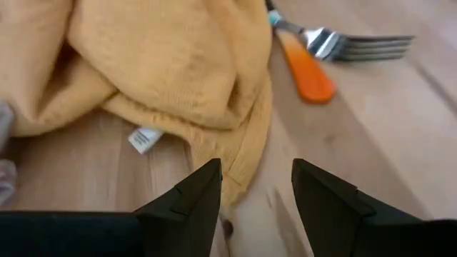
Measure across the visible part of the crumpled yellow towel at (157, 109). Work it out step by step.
Real size: about 15.2 cm
Edge pixels: (14, 109), (271, 109)
Size in pixels = 271 - 14 = 257 px
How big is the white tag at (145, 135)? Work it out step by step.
Real size: about 1.8 cm
Edge pixels: (134, 147), (153, 128)
Size in pixels = sqrt((153 - 134)^2 + (147 - 128)^2) = 27 px
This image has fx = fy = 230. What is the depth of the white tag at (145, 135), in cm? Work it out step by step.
Distance = focal length * real size / size in pixels = 230 * 1.8 / 27 = 15.3 cm
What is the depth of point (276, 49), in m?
0.179
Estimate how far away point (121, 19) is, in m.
0.130
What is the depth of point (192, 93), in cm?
11.8
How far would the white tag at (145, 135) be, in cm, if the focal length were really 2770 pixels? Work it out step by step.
Distance = focal length * real size / size in pixels = 2770 * 1.8 / 27 = 184.7 cm
